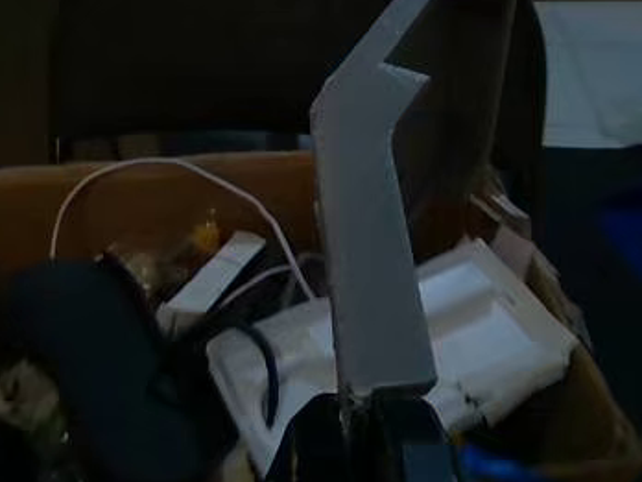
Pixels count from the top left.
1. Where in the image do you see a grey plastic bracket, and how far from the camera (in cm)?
<379, 183>, 11.6 cm
